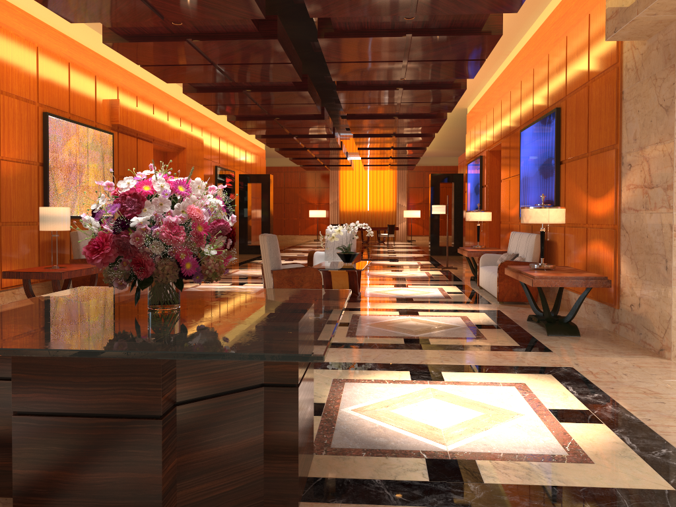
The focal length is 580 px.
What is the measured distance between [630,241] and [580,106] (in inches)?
78.6

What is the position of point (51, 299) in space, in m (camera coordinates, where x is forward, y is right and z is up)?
(2.90, -1.42, -0.34)

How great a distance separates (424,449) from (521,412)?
2.83ft

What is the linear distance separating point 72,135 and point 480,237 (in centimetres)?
889

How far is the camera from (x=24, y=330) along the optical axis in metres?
2.11

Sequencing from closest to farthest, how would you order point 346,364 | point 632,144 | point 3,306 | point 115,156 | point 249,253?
point 3,306 → point 346,364 → point 632,144 → point 115,156 → point 249,253

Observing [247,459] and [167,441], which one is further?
[247,459]

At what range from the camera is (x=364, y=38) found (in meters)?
6.95

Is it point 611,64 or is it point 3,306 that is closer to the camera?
point 3,306

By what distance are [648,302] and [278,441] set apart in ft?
13.5

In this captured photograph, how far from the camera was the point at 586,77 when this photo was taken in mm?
6600

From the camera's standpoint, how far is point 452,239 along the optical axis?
18.1m

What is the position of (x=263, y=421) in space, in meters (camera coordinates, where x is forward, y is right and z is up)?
(2.31, -0.30, -0.76)

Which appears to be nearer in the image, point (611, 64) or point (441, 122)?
point (611, 64)

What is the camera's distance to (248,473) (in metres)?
2.27

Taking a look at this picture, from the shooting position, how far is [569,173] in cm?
719

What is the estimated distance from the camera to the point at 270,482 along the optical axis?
91.3 inches

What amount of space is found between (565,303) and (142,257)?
6.35 metres

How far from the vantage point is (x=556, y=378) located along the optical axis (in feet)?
13.8

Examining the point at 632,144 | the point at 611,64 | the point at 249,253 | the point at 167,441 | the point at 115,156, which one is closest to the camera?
the point at 167,441

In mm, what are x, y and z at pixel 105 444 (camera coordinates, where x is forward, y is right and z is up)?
(1950, -776, -715)

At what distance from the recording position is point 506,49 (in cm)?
1052

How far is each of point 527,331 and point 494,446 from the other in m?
3.23
